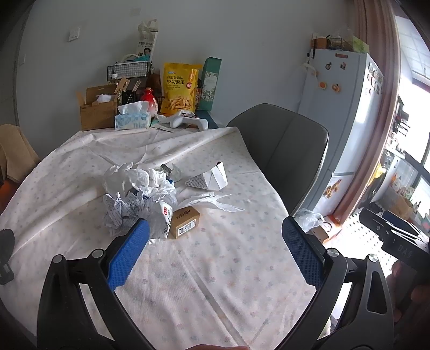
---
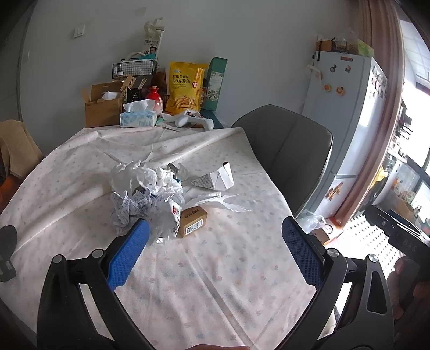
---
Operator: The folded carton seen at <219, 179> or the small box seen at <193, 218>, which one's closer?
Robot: the small box
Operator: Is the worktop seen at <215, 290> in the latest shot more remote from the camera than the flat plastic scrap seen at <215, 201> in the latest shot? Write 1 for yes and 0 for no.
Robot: 0
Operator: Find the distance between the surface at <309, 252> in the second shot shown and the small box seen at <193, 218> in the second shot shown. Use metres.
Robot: approx. 0.186 m
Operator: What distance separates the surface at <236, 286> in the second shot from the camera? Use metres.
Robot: approx. 0.180 m
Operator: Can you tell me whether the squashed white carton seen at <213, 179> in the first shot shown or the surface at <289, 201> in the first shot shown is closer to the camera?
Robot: the squashed white carton seen at <213, 179> in the first shot shown
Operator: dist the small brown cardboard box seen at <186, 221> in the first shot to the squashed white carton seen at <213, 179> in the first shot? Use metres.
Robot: approx. 0.126 m
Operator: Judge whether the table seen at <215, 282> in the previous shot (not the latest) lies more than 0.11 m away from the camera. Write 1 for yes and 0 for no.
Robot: 1
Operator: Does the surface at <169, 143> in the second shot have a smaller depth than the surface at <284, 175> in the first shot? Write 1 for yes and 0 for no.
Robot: 1
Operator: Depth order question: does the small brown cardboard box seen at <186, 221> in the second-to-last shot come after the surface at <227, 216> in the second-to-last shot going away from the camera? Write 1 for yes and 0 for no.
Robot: 0
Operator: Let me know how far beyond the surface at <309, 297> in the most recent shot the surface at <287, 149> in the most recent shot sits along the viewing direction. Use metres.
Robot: approx. 0.453 m
